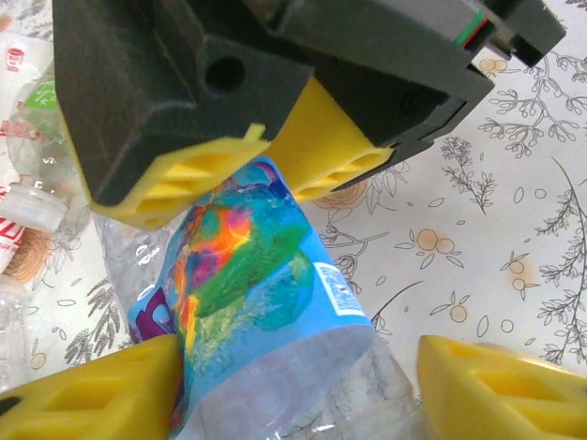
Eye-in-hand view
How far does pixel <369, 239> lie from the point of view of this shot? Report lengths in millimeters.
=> 209 mm
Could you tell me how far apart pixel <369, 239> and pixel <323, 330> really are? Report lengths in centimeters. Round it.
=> 15 cm
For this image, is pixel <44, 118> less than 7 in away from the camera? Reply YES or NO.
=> NO
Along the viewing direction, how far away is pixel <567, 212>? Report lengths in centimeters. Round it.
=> 20 cm
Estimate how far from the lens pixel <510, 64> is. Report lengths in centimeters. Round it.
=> 24 cm
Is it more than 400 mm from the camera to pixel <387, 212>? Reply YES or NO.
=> NO
